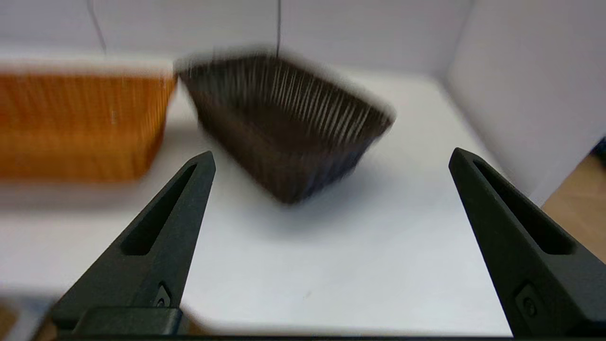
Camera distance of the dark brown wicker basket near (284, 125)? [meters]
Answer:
0.551 m or so.
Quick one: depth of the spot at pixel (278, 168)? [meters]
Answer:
The spot at pixel (278, 168) sits about 0.332 m away.
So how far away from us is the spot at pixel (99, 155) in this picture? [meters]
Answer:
Its depth is about 0.370 m.
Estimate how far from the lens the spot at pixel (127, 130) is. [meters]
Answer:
Around 0.519 m.
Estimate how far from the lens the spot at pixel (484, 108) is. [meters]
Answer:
Looks like 0.621 m.
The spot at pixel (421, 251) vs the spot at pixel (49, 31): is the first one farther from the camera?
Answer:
No.
